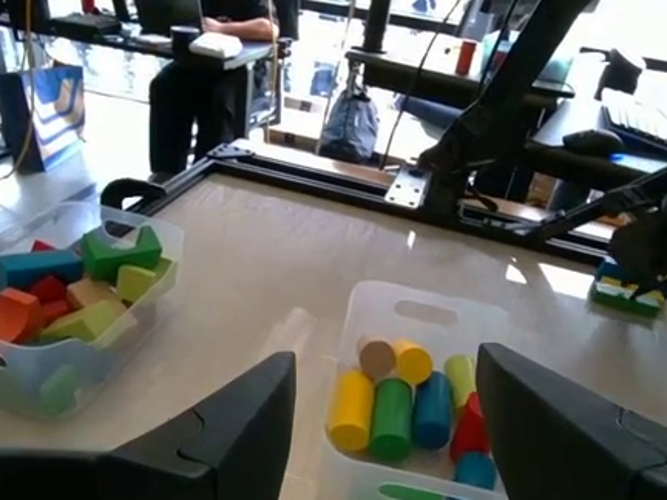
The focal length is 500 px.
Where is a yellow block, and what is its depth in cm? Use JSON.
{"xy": [351, 415], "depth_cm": 37.3}
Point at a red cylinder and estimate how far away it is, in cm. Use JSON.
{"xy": [470, 440], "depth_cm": 36.1}
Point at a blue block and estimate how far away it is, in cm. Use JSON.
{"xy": [20, 269], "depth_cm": 40.3}
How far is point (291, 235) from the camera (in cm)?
65.9
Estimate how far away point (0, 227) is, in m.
2.23
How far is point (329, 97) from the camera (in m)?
3.37
